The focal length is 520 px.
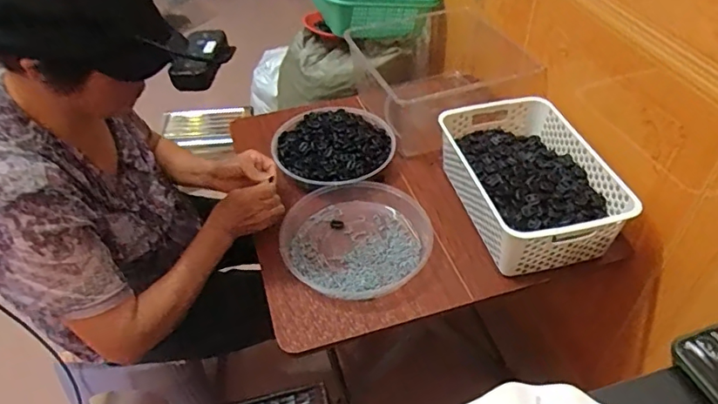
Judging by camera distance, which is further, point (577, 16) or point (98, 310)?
point (577, 16)

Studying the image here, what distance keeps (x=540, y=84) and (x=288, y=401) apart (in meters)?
0.72

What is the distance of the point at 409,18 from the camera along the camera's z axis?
4.315ft

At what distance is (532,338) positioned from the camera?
1.17m

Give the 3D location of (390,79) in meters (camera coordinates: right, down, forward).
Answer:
(0.082, -0.316, 1.352)

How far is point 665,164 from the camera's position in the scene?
743 mm

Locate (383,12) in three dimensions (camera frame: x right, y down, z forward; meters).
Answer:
(0.062, -0.471, 1.302)

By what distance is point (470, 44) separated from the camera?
124.0cm

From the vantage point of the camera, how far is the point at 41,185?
0.64 meters

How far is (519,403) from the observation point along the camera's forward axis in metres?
0.42

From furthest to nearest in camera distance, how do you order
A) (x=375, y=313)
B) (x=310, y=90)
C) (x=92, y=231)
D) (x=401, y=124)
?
(x=310, y=90)
(x=401, y=124)
(x=375, y=313)
(x=92, y=231)

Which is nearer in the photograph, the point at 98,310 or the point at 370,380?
the point at 98,310

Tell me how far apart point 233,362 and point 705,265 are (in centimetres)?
100.6

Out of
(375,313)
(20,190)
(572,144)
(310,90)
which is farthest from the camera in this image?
(310,90)

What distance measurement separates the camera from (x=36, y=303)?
0.67 metres

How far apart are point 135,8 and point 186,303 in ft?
1.35

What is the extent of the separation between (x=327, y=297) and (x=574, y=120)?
21.77 inches

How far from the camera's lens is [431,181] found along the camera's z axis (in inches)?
38.35

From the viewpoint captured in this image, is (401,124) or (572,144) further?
(401,124)

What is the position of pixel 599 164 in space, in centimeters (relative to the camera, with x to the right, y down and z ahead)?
(37.6, -5.9, 82.2)

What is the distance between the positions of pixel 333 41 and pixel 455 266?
0.77 metres

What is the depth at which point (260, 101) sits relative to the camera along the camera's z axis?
1867 millimetres

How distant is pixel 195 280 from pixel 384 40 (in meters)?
0.86
